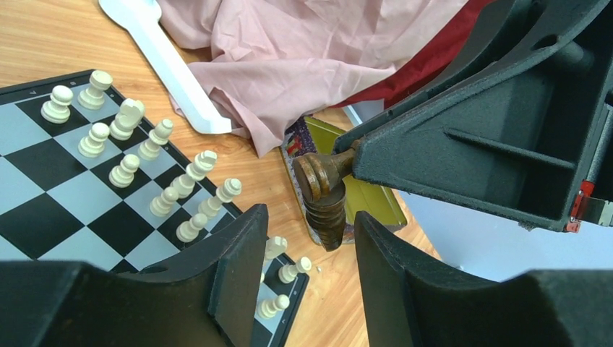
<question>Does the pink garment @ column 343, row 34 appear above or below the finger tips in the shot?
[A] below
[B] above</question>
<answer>[B]</answer>
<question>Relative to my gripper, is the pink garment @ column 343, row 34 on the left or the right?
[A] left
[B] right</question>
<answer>[B]</answer>
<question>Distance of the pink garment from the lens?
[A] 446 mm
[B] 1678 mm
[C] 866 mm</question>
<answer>[A]</answer>
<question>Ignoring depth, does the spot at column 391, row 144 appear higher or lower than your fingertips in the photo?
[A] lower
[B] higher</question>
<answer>[B]</answer>
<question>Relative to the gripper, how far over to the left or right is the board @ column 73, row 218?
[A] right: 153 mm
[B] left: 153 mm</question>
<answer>[B]</answer>
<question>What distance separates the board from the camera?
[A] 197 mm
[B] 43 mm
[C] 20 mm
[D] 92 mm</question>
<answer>[A]</answer>
